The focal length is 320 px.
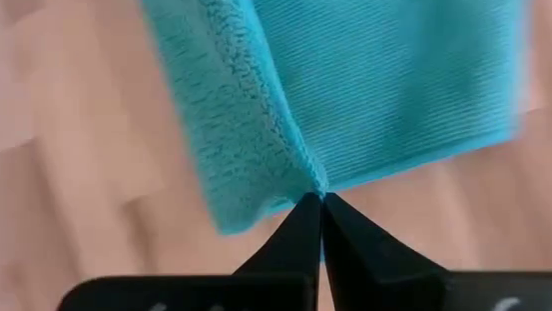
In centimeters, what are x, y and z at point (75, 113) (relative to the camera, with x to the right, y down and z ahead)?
(-11.8, -2.5, 19.5)

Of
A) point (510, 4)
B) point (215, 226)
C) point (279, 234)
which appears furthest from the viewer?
point (215, 226)

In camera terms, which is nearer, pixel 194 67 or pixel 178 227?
pixel 194 67

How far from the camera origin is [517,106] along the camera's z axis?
13.5 centimetres

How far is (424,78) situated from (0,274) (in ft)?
0.927

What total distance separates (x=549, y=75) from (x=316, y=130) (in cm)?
10.3

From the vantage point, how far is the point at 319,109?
15.0 cm

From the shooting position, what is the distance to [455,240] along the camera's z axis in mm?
147

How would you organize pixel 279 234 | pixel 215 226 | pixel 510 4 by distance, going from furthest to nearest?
pixel 215 226
pixel 510 4
pixel 279 234

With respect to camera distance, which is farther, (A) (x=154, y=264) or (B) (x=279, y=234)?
(A) (x=154, y=264)

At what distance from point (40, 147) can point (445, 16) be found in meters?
0.233

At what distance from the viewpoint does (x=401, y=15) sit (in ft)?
0.459

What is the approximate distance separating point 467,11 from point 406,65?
32 mm

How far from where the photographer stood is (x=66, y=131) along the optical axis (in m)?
0.197

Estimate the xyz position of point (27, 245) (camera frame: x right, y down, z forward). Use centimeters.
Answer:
(-15.8, 5.7, 21.3)

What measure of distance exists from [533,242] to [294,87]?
130 mm

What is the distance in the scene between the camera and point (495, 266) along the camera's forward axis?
0.471 ft

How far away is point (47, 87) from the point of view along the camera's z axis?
0.657 ft

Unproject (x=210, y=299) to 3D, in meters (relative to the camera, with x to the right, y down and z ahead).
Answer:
(-0.007, 0.016, 0.035)

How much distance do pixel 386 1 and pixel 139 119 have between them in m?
0.141

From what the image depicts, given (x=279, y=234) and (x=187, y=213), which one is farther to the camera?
(x=187, y=213)

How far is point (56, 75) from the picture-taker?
19.8 centimetres

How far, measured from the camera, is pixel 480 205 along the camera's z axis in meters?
0.143
